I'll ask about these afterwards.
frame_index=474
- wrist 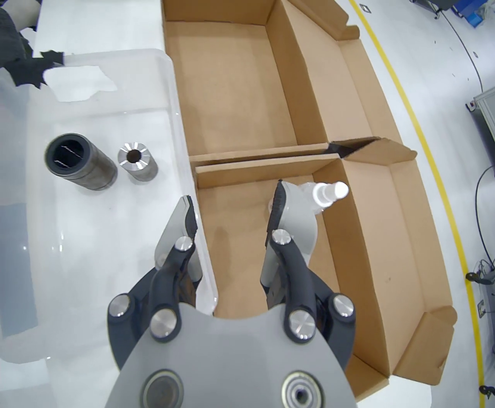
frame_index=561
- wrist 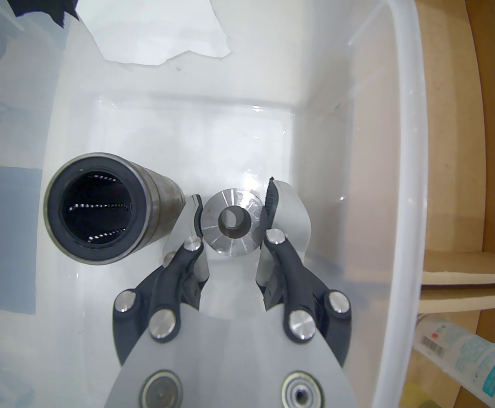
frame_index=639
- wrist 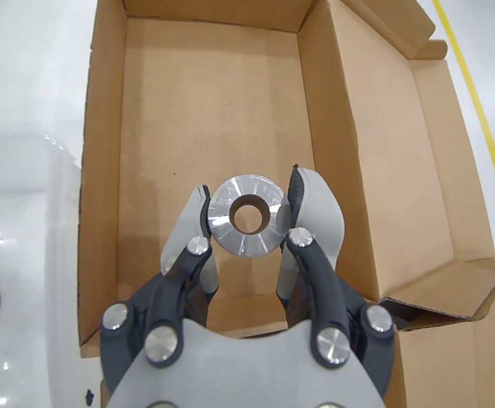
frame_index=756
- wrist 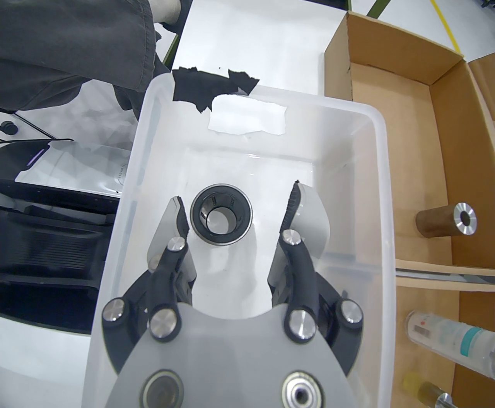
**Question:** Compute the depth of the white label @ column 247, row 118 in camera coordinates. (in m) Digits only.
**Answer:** 0.180

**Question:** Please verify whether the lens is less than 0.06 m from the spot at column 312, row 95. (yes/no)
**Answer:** No.

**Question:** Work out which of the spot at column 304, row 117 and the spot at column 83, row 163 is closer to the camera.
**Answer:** spot at column 304, row 117

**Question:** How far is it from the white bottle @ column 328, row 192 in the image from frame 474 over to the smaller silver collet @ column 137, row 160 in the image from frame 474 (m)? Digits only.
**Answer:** 0.235

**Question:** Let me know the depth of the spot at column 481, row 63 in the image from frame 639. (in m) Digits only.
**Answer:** 1.322

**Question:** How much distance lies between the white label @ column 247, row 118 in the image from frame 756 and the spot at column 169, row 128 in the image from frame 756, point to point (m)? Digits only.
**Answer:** 0.093

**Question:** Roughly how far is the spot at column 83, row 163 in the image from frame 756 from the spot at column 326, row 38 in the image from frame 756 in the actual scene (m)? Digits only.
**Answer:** 0.582

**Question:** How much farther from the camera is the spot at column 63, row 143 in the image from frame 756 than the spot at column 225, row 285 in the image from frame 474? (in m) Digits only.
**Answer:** 0.189

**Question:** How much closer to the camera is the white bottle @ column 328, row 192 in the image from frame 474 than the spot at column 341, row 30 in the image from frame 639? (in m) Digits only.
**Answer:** 0.033

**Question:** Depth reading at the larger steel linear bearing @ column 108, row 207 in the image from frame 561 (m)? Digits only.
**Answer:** 0.117

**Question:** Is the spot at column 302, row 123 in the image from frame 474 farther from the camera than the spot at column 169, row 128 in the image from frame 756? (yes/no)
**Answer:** Yes.

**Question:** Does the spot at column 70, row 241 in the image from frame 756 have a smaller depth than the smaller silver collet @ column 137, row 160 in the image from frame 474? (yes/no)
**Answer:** No.

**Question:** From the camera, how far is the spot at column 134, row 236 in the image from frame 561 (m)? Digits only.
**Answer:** 0.081

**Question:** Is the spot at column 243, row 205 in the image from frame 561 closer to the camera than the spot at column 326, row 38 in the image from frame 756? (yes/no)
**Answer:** Yes.

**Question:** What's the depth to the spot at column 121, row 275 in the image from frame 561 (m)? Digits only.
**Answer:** 0.149

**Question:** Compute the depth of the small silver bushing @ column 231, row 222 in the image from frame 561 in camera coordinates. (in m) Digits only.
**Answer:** 0.105

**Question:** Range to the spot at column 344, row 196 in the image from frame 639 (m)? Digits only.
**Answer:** 0.212

